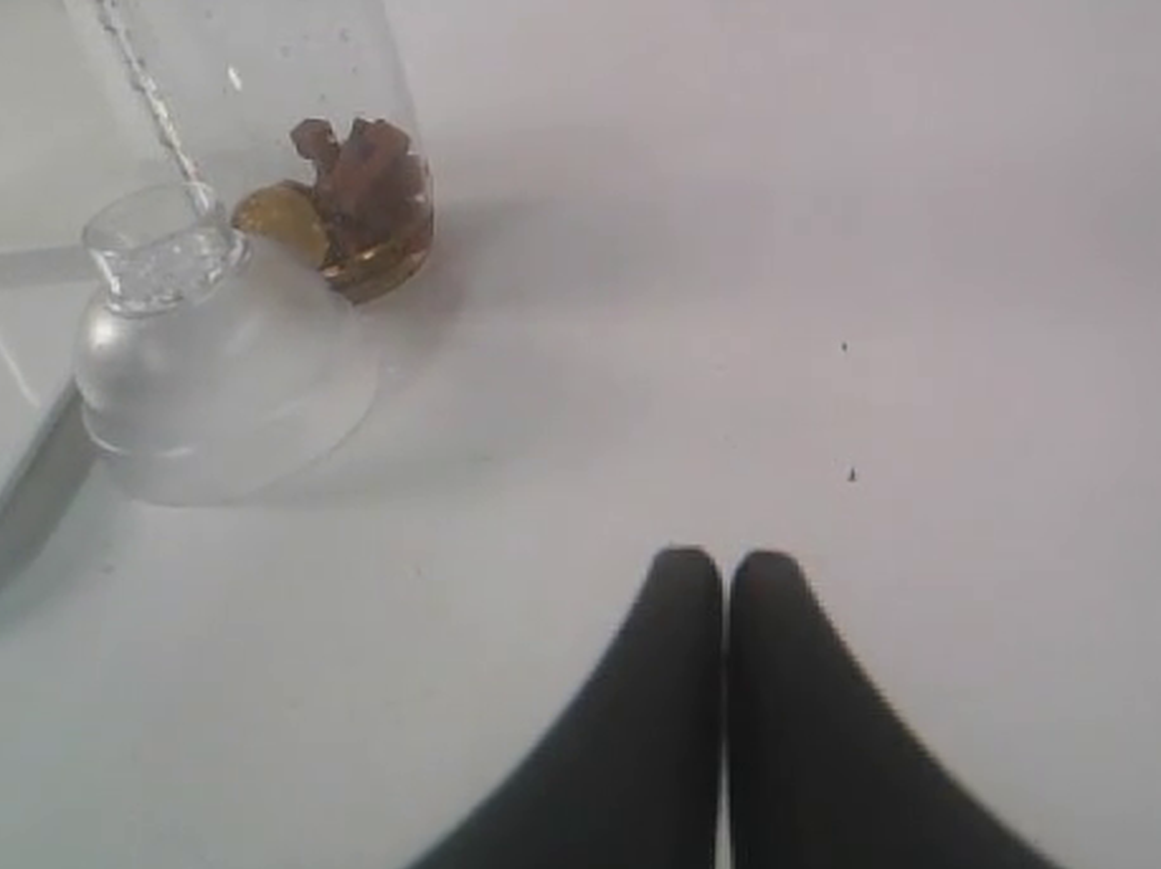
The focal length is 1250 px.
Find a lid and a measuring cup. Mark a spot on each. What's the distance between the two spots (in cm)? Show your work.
Lid: pixel (214, 361), depth ≈ 37.5 cm
Measuring cup: pixel (229, 19), depth ≈ 38.8 cm
Gap in the image plane ≈ 10.5 cm
Depth gap = 38.8 - 37.5 = 1.3 cm
Distance = √(gap in the image plane² + depth gap²) = √(10.5² + 1.3²) = 10.6 cm
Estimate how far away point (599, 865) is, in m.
0.068
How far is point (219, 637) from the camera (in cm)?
34.2
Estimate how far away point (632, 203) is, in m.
0.496
